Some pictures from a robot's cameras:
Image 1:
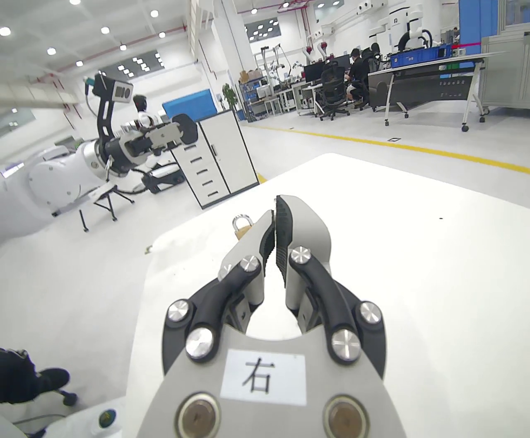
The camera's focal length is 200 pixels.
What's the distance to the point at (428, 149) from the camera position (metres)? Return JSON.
{"estimate_m": 1.90}
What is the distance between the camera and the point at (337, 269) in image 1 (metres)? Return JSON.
{"estimate_m": 0.27}
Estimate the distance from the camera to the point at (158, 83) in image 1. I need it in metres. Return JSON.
{"estimate_m": 5.17}
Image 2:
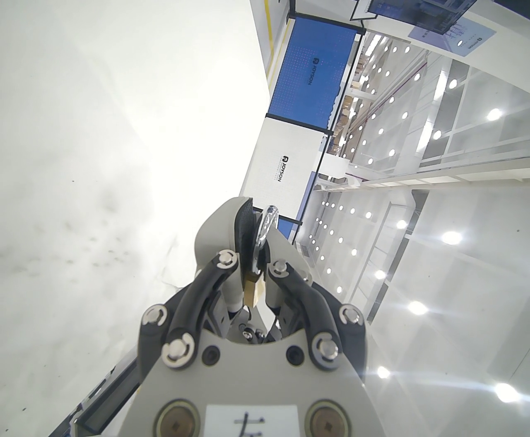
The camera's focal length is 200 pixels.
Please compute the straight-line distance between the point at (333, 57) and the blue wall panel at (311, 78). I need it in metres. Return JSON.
{"estimate_m": 0.36}
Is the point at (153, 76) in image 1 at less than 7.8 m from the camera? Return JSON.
{"estimate": true}
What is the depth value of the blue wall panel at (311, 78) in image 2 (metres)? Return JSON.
{"estimate_m": 2.51}
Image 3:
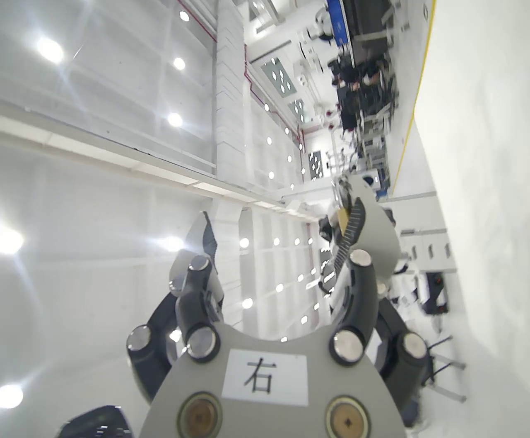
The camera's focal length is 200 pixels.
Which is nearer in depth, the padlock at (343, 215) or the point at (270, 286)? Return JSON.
{"estimate": "padlock at (343, 215)"}
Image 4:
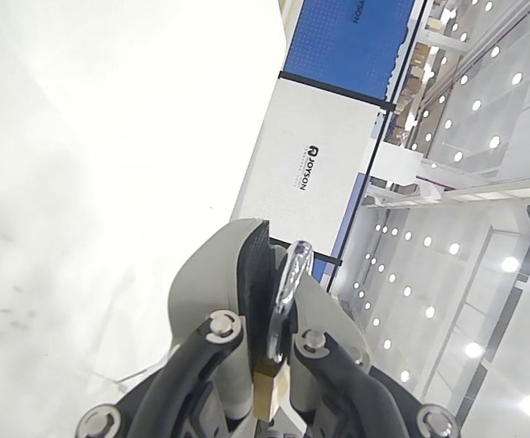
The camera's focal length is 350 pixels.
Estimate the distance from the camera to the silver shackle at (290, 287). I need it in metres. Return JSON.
{"estimate_m": 0.12}
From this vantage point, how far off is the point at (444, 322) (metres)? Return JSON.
{"estimate_m": 5.48}
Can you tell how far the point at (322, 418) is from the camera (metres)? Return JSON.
{"estimate_m": 0.08}
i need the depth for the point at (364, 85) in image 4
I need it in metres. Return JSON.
{"estimate_m": 2.76}
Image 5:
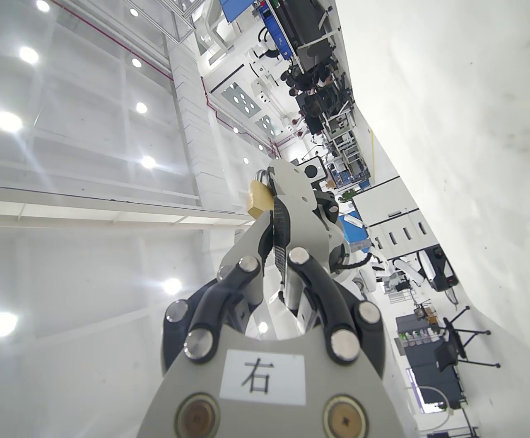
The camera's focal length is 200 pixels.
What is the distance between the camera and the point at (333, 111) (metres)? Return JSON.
{"estimate_m": 4.52}
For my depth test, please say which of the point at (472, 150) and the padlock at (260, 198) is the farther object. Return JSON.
{"estimate": "point at (472, 150)"}
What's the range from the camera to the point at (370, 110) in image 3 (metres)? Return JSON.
{"estimate_m": 4.11}
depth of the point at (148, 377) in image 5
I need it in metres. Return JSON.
{"estimate_m": 2.36}
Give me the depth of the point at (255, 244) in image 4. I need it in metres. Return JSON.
{"estimate_m": 0.12}
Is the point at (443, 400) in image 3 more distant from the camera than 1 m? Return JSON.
{"estimate": true}
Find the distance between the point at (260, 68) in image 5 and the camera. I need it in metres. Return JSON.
{"estimate_m": 3.80}
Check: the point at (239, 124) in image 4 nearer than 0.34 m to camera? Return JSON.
{"estimate": false}
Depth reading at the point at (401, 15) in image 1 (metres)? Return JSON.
{"estimate_m": 2.83}
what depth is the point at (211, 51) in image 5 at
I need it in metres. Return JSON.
{"estimate_m": 4.47}
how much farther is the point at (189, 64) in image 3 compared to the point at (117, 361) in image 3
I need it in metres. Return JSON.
{"estimate_m": 1.22}
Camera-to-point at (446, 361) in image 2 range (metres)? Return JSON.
{"estimate_m": 3.21}
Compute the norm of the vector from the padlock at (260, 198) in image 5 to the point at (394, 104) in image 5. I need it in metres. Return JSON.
{"estimate_m": 0.30}
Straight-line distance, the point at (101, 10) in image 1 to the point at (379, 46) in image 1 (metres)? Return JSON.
{"estimate_m": 5.19}
